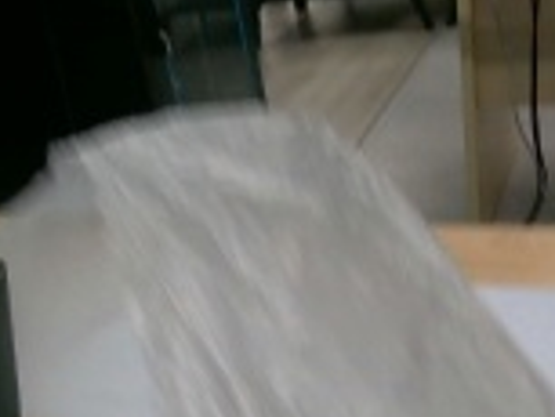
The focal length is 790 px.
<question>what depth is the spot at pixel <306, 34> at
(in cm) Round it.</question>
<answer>Roughly 357 cm</answer>
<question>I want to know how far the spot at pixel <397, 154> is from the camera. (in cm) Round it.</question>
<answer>Roughly 228 cm</answer>
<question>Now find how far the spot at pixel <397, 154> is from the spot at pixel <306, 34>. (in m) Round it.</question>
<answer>Roughly 1.44 m</answer>
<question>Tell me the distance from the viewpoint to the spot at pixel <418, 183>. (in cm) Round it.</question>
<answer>Roughly 209 cm</answer>
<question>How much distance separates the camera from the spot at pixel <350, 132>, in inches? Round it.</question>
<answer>Roughly 98 in</answer>
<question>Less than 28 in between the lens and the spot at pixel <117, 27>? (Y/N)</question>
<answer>N</answer>
